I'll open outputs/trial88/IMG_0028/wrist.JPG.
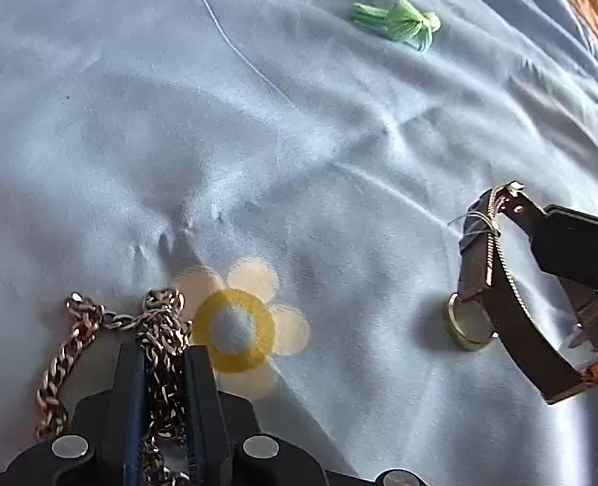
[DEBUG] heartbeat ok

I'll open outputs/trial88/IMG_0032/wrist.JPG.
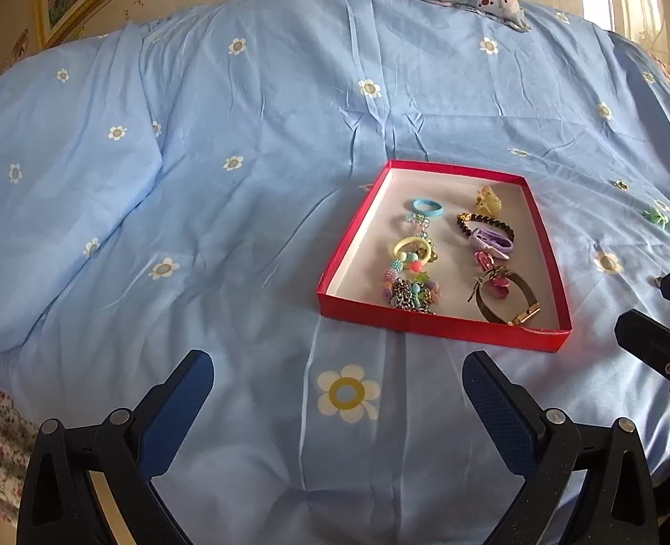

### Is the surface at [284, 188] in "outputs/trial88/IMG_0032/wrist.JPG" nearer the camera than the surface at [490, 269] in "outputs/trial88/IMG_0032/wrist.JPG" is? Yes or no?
No

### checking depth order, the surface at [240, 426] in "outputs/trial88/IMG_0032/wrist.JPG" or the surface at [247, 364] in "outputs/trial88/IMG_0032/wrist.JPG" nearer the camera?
The surface at [240, 426] in "outputs/trial88/IMG_0032/wrist.JPG"

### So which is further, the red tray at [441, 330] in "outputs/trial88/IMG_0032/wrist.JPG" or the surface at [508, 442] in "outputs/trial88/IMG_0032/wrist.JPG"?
The red tray at [441, 330] in "outputs/trial88/IMG_0032/wrist.JPG"

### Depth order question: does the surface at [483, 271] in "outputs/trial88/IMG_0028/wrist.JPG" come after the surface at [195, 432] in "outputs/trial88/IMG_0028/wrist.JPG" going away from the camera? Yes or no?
Yes

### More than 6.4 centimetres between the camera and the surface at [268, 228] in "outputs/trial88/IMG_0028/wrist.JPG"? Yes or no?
Yes

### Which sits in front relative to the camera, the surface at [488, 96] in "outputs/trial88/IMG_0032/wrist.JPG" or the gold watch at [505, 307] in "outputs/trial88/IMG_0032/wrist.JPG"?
The gold watch at [505, 307] in "outputs/trial88/IMG_0032/wrist.JPG"

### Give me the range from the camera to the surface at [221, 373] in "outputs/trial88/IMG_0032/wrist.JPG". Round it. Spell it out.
Twenty-four centimetres

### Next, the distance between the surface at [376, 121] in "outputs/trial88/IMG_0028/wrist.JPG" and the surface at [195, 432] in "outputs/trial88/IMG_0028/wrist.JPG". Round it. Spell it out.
Sixteen centimetres

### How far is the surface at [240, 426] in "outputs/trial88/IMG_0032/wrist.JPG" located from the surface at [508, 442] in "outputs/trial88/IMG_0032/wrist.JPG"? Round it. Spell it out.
Twenty centimetres

